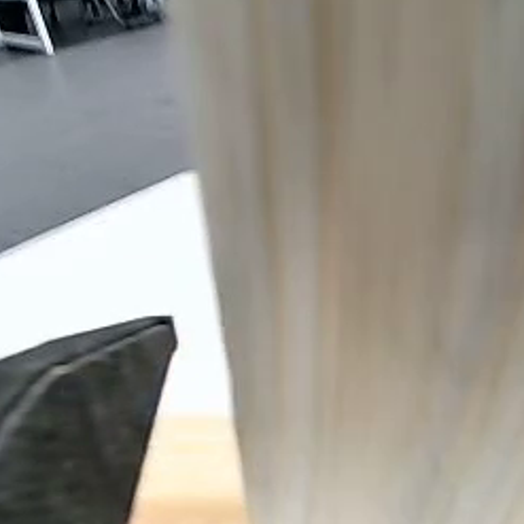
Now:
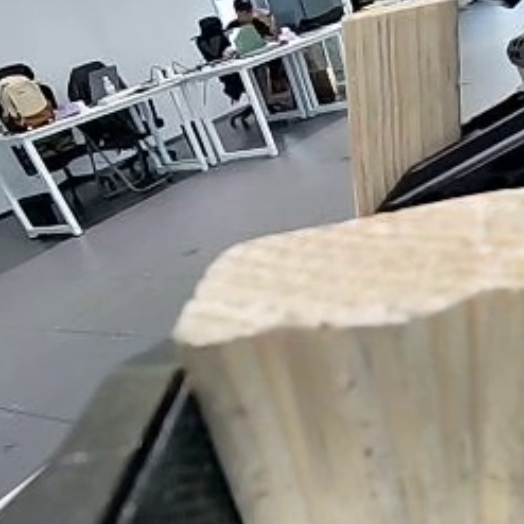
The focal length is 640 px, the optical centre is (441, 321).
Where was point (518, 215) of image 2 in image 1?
moved
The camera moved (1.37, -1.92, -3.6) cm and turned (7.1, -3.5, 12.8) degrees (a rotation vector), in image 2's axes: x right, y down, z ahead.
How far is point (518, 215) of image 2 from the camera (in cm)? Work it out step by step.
Match in image 1: it moved, so can't triangulate
Estimated depth ≈ 8.3 cm
